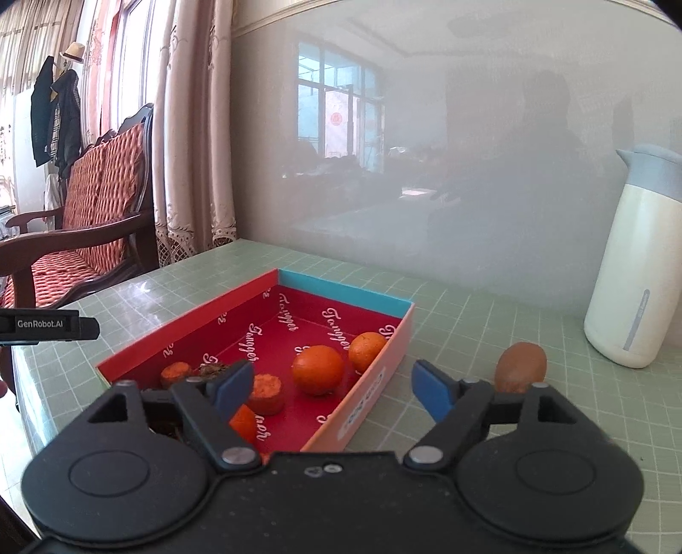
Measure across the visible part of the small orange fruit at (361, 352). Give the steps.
Physical size: about 3.4 cm
Endpoints: (352, 364), (376, 333)
Size in pixels = sqrt((376 - 352)^2 + (364 - 333)^2) = 39 px
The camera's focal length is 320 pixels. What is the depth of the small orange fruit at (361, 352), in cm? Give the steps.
Depth = focal length * physical size / size in pixels = 320 * 3.4 / 39 = 27.9 cm
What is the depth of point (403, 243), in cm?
51.7
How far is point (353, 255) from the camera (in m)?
0.582
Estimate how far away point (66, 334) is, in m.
0.142
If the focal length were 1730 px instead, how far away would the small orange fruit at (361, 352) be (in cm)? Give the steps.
Depth = focal length * physical size / size in pixels = 1730 * 3.4 / 39 = 150.8 cm
